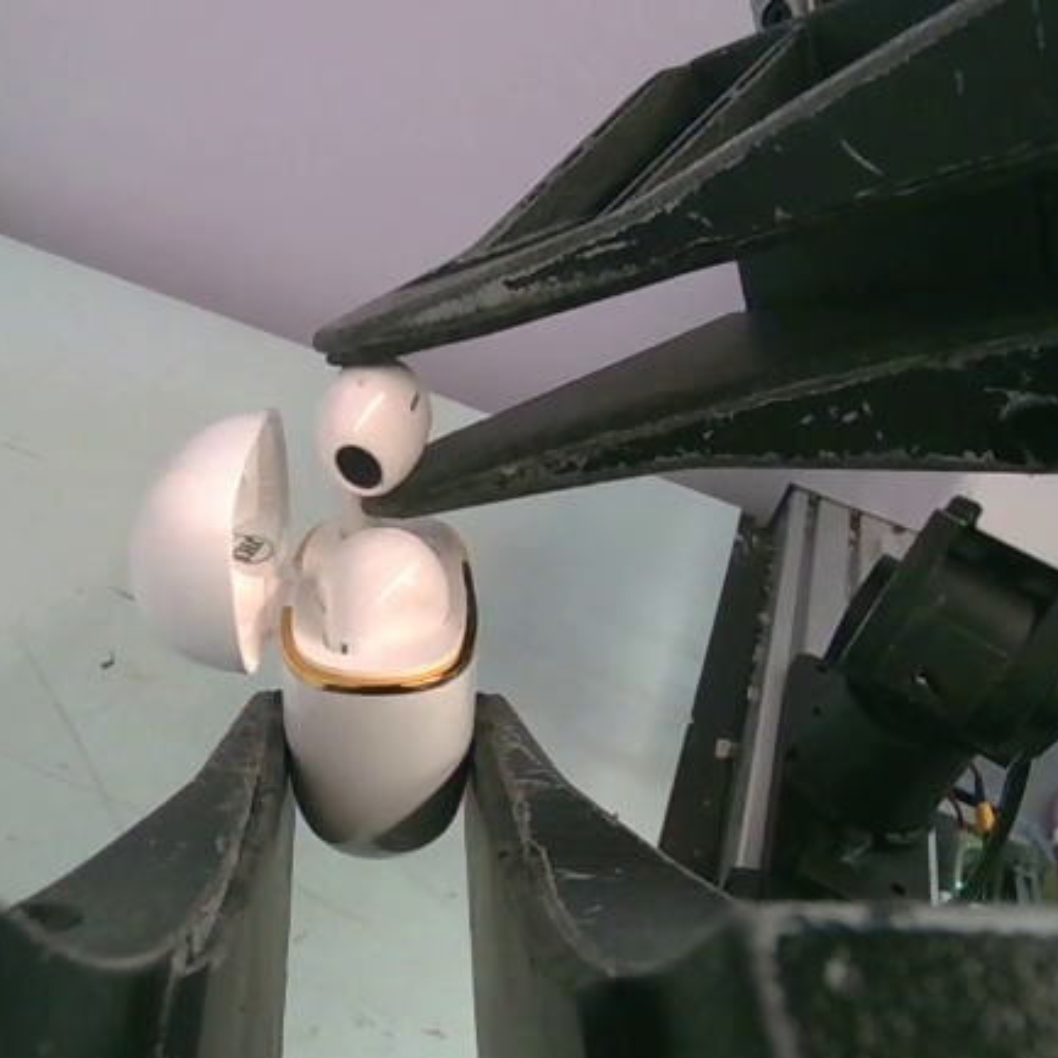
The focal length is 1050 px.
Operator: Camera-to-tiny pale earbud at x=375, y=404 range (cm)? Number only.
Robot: 12.8
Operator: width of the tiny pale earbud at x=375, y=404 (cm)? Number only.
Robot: 1.4
